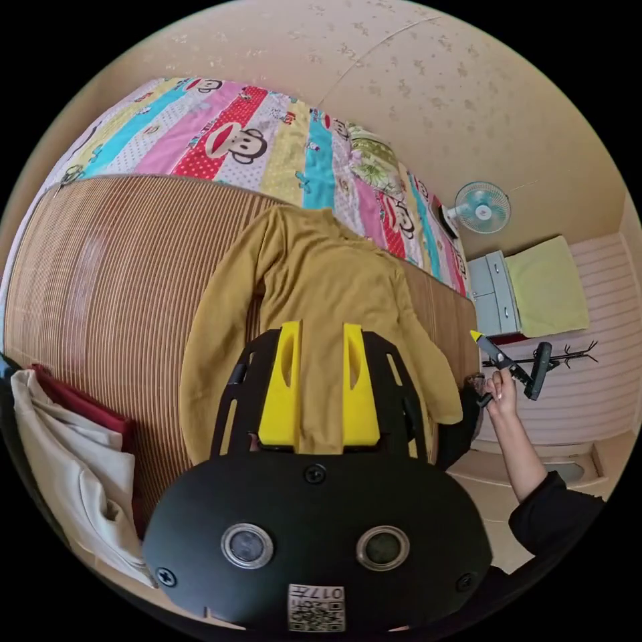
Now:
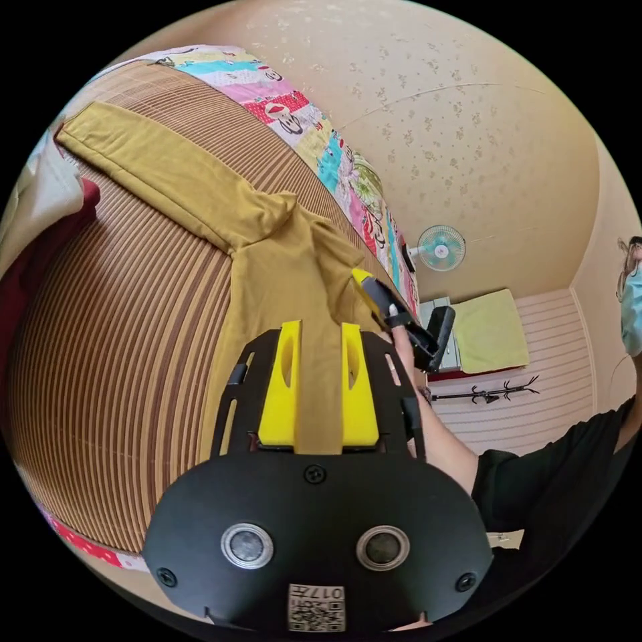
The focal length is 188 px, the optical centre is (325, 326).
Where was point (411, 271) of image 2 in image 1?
[453, 238]
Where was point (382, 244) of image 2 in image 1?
[411, 232]
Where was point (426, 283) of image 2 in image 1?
[473, 242]
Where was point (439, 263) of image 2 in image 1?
[484, 226]
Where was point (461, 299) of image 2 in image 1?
[514, 250]
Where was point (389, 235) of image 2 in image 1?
[419, 209]
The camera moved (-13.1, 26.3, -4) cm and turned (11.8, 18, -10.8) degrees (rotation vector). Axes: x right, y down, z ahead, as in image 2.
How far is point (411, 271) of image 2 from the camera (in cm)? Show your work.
In image 1: (453, 238)
Lens distortion: too large to triangulate
Estimated depth ≈ 155.0 cm
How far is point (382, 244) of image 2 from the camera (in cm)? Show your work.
In image 1: (411, 232)
Lens distortion: too large to triangulate
Estimated depth ≈ 98.8 cm
